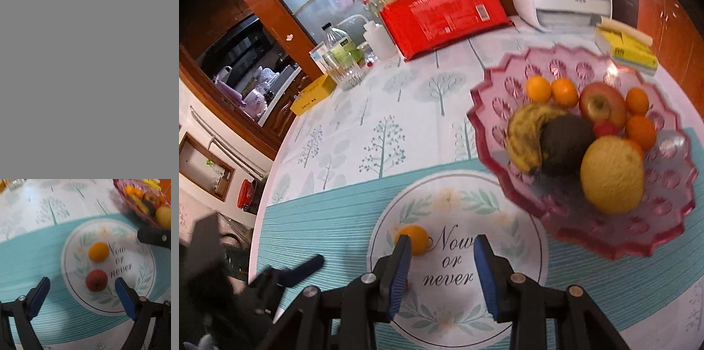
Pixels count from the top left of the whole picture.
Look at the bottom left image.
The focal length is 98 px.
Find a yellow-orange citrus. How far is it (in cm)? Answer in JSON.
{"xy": [98, 251], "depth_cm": 15.6}
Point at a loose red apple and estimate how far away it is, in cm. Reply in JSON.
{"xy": [96, 280], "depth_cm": 13.2}
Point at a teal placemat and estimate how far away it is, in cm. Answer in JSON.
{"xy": [2, 272], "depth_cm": 15.4}
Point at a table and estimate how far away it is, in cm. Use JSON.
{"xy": [21, 211], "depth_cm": 22.9}
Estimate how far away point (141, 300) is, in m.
0.067
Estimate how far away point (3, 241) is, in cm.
18.5
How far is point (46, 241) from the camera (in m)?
0.189
